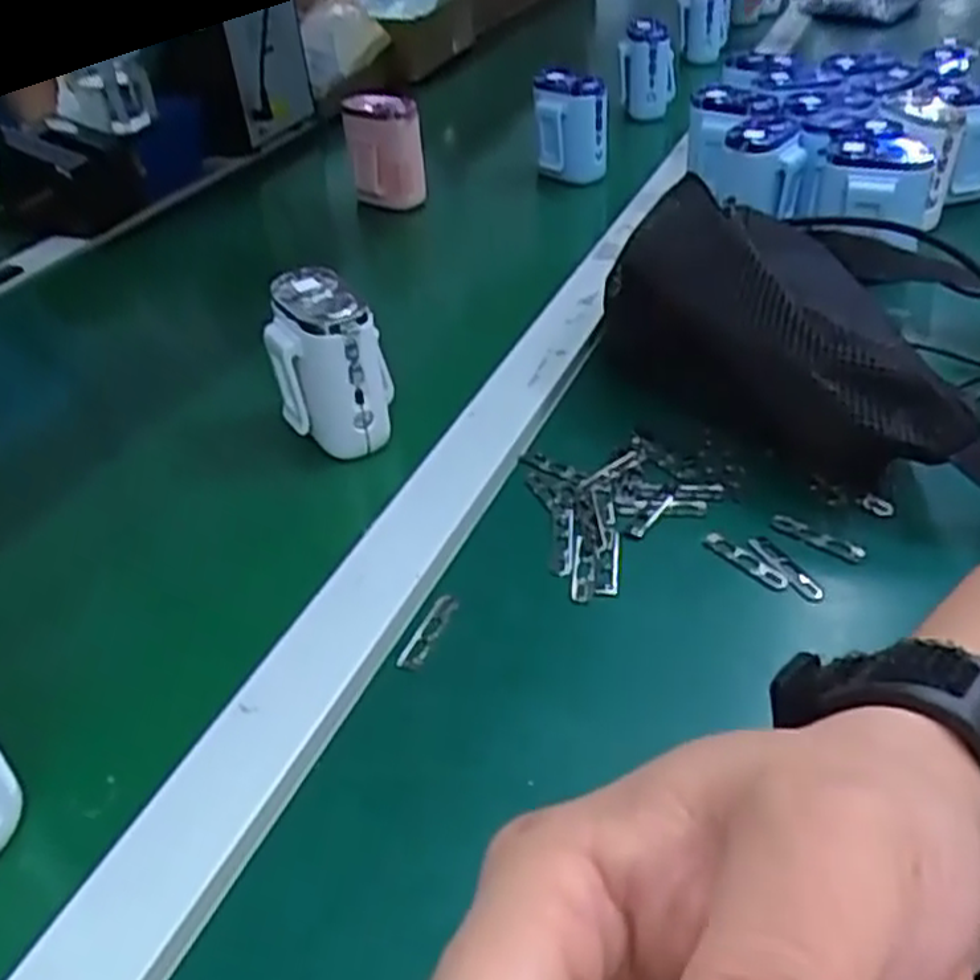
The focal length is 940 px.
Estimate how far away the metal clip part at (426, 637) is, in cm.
39.7
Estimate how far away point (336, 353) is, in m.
0.470
